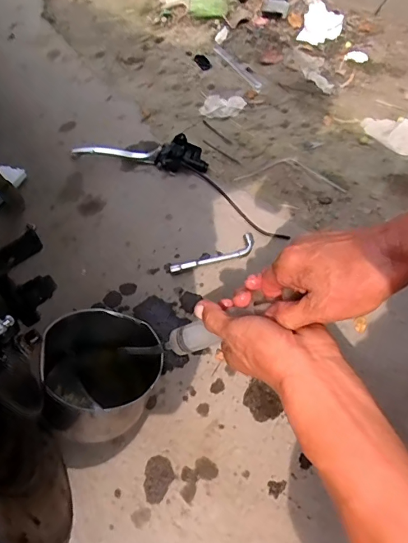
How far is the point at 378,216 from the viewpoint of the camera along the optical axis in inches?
26.88

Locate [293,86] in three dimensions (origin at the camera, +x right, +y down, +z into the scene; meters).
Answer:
(0.173, -0.357, 0.823)

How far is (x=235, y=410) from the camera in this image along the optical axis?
1.798 ft

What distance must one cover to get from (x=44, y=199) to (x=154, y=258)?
9.10 inches

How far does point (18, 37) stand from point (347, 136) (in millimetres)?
726

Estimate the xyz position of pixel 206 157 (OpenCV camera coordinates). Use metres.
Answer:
(0.004, -0.204, 0.761)

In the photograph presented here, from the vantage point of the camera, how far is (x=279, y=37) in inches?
35.27

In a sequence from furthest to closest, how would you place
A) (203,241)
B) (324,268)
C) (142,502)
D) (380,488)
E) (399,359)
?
1. (203,241)
2. (399,359)
3. (142,502)
4. (324,268)
5. (380,488)

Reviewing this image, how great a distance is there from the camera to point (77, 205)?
712 millimetres

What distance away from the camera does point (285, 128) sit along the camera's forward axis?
78.5 cm

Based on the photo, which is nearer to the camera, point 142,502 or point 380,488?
point 380,488

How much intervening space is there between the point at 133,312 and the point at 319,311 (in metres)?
0.340

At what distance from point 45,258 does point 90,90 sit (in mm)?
385

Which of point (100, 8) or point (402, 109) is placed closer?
point (402, 109)

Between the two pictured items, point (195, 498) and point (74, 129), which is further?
point (74, 129)

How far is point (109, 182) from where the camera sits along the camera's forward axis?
0.731 meters

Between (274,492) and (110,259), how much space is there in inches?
15.32

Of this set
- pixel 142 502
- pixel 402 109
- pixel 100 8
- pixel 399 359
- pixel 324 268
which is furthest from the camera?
pixel 100 8

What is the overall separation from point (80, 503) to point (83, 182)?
0.490 meters

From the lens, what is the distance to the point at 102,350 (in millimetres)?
566

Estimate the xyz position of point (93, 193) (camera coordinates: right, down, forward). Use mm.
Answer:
(-187, -133, 725)

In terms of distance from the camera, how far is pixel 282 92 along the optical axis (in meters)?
0.817

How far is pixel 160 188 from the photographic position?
0.721m
